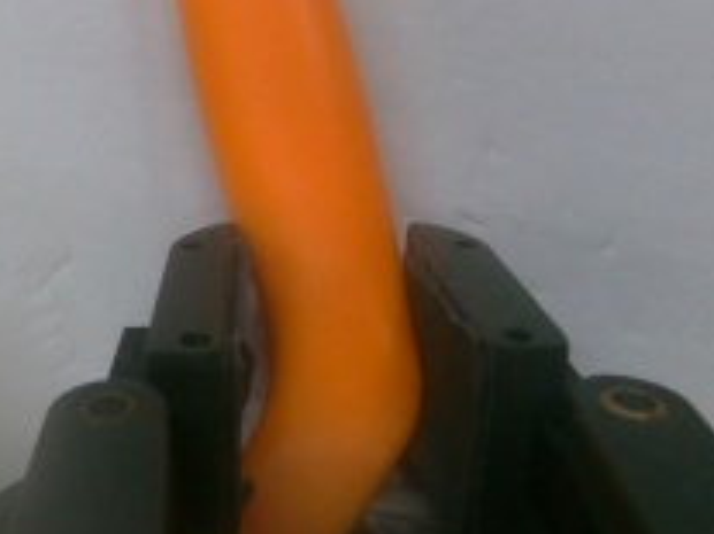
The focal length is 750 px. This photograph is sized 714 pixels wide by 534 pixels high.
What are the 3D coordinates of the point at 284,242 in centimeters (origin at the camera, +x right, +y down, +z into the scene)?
(-0.9, -0.3, 9.0)

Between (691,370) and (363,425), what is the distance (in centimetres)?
5.2

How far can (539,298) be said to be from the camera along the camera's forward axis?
4.44 inches

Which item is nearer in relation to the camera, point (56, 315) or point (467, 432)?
point (467, 432)

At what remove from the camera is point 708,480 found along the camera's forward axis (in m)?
0.062

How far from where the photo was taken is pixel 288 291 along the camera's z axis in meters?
0.089

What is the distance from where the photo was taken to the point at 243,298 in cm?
8.4

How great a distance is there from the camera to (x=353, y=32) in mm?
125

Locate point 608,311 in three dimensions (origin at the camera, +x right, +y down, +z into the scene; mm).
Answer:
(35, 6, 113)

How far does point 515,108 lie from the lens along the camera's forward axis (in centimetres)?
12.2

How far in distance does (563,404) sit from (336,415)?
0.025m

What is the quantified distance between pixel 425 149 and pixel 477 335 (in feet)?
0.167

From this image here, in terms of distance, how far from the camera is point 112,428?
63mm

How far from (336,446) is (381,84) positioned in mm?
63

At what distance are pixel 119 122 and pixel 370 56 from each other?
4.3 centimetres

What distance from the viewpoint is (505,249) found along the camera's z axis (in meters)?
0.115

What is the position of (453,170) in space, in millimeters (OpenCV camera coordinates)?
(14, -15, 118)

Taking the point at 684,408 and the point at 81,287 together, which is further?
the point at 81,287

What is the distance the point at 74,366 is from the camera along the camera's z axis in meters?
0.106

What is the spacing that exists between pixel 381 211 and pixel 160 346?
3.5 cm

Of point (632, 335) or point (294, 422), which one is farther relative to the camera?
point (632, 335)
